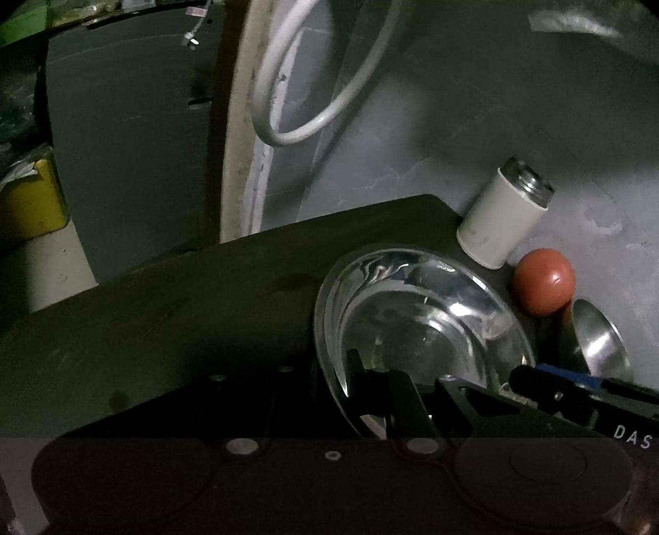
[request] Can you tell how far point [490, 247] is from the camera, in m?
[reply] About 0.283 metres
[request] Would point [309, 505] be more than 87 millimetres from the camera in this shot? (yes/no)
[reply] No
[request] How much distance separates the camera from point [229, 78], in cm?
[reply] About 38.5 centimetres
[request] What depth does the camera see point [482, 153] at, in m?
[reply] About 0.306 metres
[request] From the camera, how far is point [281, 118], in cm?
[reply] About 42.8 centimetres
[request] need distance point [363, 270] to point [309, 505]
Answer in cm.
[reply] About 16.2 centimetres
